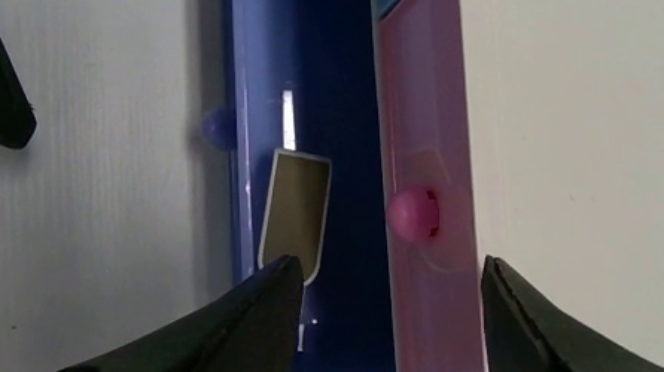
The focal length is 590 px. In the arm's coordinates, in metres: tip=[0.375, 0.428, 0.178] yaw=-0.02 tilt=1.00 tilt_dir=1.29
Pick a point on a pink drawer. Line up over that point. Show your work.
Pink drawer: at (433, 259)
Going straight down, the gripper lands at: (391, 270)
Offset right in the image ≈ 0.025 m
Offset up in the image ≈ 0.002 m
Image right, in the arm's axes = (cos(yaw), sin(yaw)) = (cos(-0.02), sin(-0.02)) = (1.000, -0.020)
Image up, in the arm's axes = (-sin(yaw), cos(yaw)) = (0.020, 1.000)
Move = offset right × image right + offset up × image up = 0.025 × (1.000, -0.020) + 0.002 × (0.020, 1.000) = (0.025, 0.002) m
New position = tip + move = (0.375, 0.428) + (0.025, 0.002) = (0.400, 0.430) m
Length of the move = √(0.025² + 0.002²) = 0.025 m
Lined up before moving (within 0.02 m)? 0.025 ≥ 0.02, so no
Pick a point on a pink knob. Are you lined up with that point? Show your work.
Pink knob: at (413, 207)
Going straight down, the gripper lands at: (391, 270)
Offset right in the image ≈ 0.019 m
Offset up in the image ≈ 0.018 m
Image right, in the arm's axes = (cos(yaw), sin(yaw)) = (cos(-0.02), sin(-0.02)) = (1.000, -0.020)
Image up, in the arm's axes = (-sin(yaw), cos(yaw)) = (0.020, 1.000)
Move = offset right × image right + offset up × image up = 0.019 × (1.000, -0.020) + 0.018 × (0.020, 1.000) = (0.019, 0.018) m
New position = tip + move = (0.375, 0.428) + (0.019, 0.018) = (0.394, 0.446) m
Length of the move = √(0.019² + 0.018²) = 0.026 m
Lined up (within 0.02 m)? 0.026 ≥ 0.02, so no
